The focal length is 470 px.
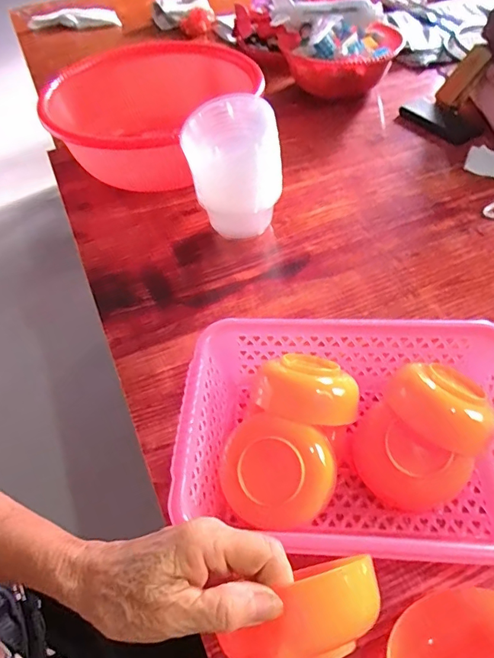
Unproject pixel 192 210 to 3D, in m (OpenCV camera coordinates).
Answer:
(-0.085, -0.184, 0.724)

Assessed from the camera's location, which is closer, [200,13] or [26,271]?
[200,13]

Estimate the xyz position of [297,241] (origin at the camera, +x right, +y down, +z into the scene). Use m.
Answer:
(0.071, -0.125, 0.663)

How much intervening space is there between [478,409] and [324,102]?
76.3 centimetres

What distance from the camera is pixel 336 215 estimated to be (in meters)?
0.703

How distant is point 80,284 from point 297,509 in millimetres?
1179

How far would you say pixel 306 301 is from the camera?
0.587 metres

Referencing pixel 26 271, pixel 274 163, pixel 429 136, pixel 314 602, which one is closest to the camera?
pixel 314 602

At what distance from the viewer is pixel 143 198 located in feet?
2.433

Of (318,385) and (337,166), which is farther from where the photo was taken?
(337,166)

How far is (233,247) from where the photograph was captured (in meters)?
0.665

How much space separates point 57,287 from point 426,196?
3.728 ft

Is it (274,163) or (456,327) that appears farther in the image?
(274,163)

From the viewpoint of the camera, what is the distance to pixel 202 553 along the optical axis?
24.0 cm

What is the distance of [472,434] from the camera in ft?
1.315

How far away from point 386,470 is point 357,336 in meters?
0.131

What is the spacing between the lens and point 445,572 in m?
0.385

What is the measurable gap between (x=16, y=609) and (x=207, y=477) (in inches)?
6.96

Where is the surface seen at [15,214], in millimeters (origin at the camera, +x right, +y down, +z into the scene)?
(-772, -383, 1554)

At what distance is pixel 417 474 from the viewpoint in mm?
392

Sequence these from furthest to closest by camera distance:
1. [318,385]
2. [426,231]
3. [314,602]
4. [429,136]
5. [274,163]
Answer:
[429,136] > [426,231] > [274,163] > [318,385] > [314,602]

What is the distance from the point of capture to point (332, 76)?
34.65 inches

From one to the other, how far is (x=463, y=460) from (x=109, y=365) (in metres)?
1.338
